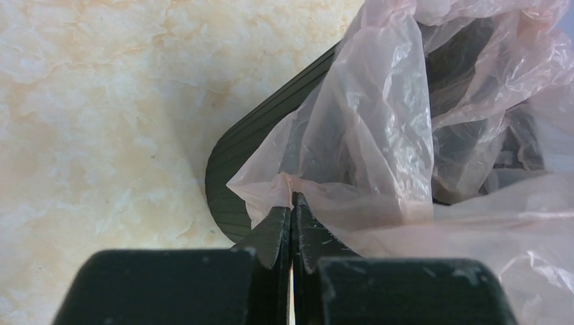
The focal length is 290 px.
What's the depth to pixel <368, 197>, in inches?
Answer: About 5.7 in from the camera.
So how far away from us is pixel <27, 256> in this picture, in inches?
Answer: That's 9.8 in.
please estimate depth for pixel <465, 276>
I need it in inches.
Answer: Looks like 1.3 in.
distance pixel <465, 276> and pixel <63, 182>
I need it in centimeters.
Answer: 33.4 cm
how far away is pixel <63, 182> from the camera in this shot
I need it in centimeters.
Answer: Roughly 27.1 cm from the viewpoint.
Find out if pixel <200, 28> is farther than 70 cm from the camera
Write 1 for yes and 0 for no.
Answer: 0
